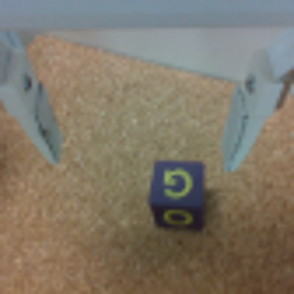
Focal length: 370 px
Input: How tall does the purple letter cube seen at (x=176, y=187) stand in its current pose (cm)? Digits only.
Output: 3.6
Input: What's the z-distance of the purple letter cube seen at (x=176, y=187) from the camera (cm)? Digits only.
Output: 23.5
